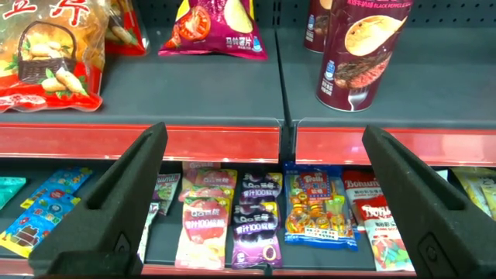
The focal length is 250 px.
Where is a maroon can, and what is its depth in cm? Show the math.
Pixel: (367, 22)
Edge pixels: (326, 46), (390, 57)
Apparent span = sqrt((390 - 326)^2 + (57 - 46)^2) = 65 px
Real span ≈ 6.3 cm
Depth = focal length * real span / apparent span = 250 * 6.3 / 65 = 24.2 cm
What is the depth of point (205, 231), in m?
0.574
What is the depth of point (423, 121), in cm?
25.7
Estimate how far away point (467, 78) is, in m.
0.331
